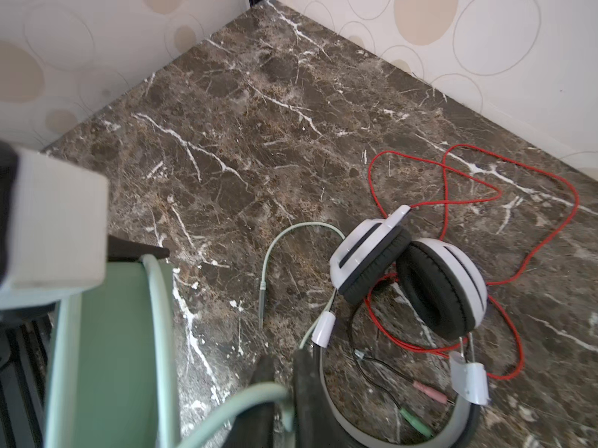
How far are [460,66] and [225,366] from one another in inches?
21.68

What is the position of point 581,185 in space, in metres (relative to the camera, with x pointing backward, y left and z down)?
(-0.378, -0.395, -0.051)

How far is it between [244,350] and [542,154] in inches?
19.98

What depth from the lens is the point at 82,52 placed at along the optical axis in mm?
479

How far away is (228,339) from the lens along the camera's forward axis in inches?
12.76

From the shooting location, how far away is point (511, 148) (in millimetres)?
406

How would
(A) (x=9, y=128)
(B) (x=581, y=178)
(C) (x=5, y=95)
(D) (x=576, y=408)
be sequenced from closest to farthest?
(D) (x=576, y=408), (B) (x=581, y=178), (C) (x=5, y=95), (A) (x=9, y=128)

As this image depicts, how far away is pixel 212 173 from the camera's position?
0.425 metres

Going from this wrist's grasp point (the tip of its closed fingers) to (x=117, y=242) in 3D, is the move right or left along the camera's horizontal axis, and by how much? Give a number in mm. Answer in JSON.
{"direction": "left", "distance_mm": 93}

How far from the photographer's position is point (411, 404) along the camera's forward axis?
291 millimetres

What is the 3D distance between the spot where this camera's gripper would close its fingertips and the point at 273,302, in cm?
25.1

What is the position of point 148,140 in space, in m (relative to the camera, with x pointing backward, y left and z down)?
(-0.463, 0.291, -0.151)

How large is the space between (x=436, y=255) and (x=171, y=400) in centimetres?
24.7

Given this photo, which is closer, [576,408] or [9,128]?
[576,408]

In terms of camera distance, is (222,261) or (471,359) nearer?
(471,359)

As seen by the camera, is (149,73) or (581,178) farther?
(149,73)

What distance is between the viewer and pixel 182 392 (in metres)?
0.304

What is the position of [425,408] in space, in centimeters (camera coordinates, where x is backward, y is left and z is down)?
(-28.9, -13.8, 19.1)

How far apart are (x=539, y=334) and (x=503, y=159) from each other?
0.763 feet

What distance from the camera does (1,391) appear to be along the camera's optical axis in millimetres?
314

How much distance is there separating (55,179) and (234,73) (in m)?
0.545

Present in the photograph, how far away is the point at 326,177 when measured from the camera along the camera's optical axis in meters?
0.408

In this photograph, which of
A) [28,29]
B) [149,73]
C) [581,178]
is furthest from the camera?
[149,73]

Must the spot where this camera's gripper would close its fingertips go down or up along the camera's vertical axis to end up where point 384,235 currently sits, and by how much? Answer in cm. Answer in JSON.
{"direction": "up", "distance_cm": 3.9}

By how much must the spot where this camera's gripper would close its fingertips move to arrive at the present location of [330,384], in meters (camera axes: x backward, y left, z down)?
(-0.206, -0.042, 0.128)

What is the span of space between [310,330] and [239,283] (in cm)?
11.5

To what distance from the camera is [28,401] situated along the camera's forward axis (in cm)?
30.9
